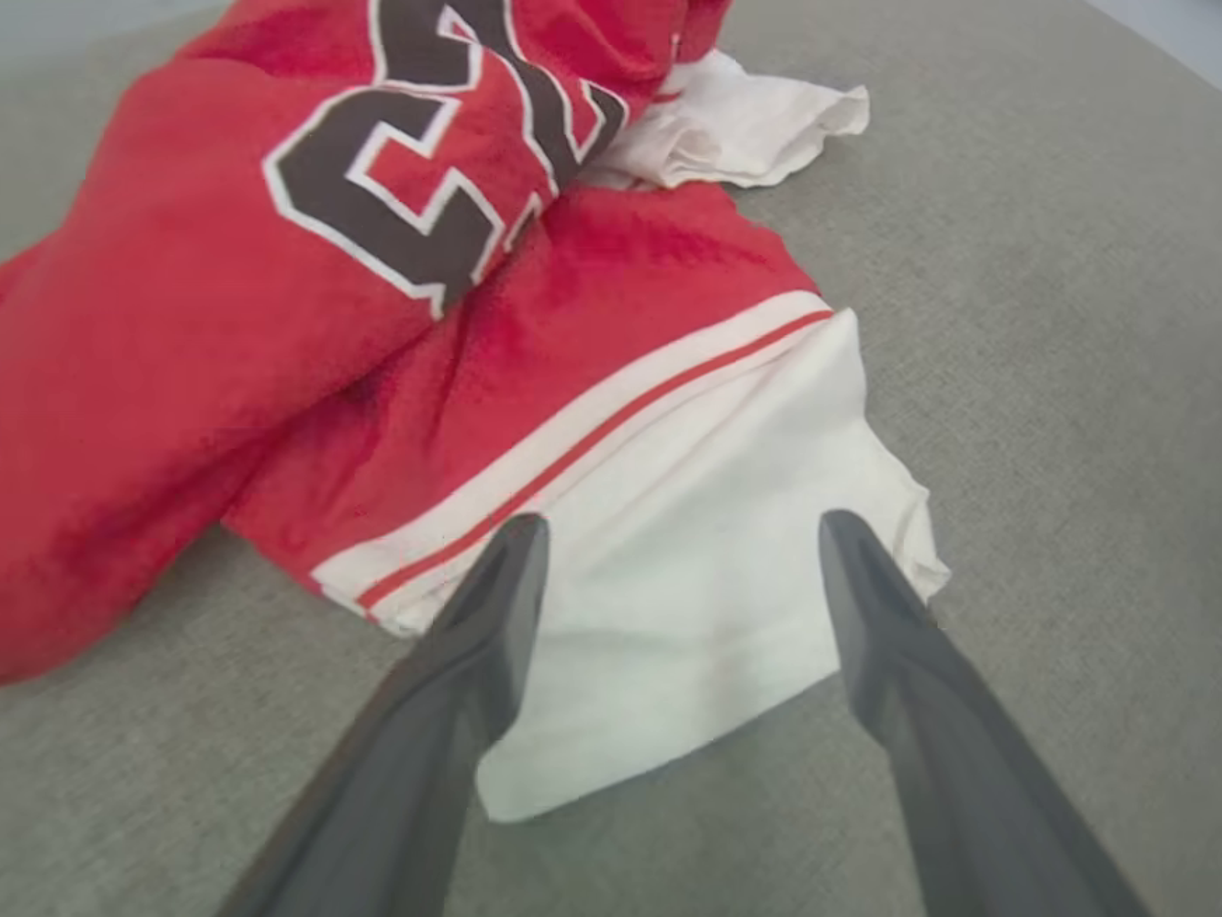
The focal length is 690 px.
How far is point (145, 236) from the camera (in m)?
0.127
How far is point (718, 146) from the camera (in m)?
0.232
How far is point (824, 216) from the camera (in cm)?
24.8
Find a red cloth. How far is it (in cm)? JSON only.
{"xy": [205, 366], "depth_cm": 12.5}
